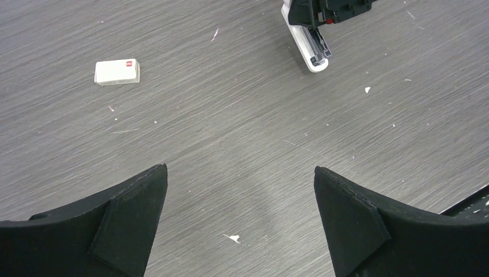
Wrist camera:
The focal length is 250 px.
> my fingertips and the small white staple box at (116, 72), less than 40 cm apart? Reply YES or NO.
YES
